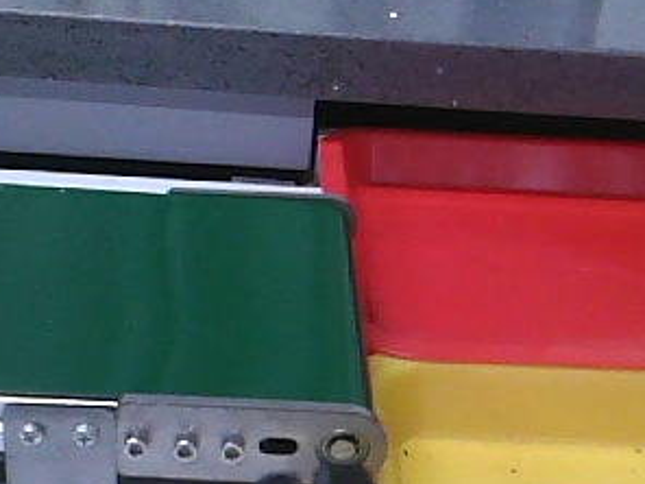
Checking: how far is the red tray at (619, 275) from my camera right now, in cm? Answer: Somewhere near 55.7 centimeters.
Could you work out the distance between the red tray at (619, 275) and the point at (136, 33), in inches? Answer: It's about 11.4 inches.
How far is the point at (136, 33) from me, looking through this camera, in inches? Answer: Roughly 23.3 inches.
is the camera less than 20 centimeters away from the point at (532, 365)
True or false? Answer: false
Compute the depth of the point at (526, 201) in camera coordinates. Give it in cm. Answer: About 63.4 centimeters from the camera.
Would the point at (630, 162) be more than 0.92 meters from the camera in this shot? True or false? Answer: false
